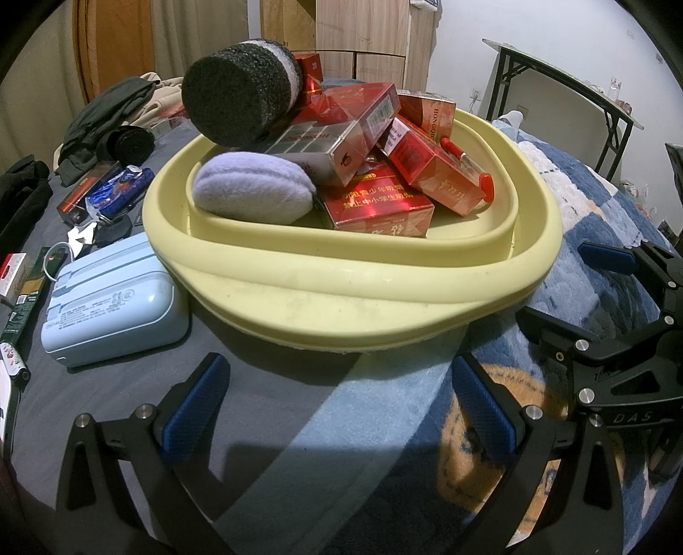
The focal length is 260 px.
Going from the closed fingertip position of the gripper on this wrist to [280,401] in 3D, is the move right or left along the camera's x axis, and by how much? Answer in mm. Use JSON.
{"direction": "left", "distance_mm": 24}

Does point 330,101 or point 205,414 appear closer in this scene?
point 205,414

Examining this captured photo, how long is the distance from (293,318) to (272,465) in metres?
0.07

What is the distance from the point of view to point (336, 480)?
0.269ft

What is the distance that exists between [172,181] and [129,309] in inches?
3.43

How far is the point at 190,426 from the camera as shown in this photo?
0.231ft

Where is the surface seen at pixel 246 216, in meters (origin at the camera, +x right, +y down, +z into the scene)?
(-0.039, -0.028, 0.105)

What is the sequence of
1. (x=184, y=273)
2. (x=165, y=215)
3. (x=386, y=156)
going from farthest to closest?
(x=386, y=156) → (x=165, y=215) → (x=184, y=273)

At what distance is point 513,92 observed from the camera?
1.14m

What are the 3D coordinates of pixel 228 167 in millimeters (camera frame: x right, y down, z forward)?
(-43, -45, 91)

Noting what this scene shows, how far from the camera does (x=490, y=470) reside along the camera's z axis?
0.07 metres

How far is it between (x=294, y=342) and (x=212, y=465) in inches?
2.81

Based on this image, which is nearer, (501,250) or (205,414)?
(205,414)

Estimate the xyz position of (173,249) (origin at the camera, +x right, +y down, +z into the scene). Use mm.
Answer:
(-66, -13, 91)

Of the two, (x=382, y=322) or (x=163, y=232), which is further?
(x=163, y=232)

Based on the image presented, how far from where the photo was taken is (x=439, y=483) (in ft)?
0.26

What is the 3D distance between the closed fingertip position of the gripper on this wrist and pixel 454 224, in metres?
0.10

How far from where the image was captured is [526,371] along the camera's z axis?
0.10 metres

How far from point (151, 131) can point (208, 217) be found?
311mm

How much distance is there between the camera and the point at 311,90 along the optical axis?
0.13 metres

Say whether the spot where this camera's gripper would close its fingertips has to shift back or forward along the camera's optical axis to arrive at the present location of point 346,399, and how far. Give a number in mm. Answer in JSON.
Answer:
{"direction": "back", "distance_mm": 27}

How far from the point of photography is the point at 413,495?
0.252 feet

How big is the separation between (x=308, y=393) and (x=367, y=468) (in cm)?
4.1

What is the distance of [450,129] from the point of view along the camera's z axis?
0.617 ft

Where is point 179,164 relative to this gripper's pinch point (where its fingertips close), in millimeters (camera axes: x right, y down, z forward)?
(-106, -114, 10)

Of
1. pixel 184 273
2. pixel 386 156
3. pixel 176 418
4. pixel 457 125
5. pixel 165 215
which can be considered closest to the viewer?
pixel 176 418

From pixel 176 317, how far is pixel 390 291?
0.10 metres
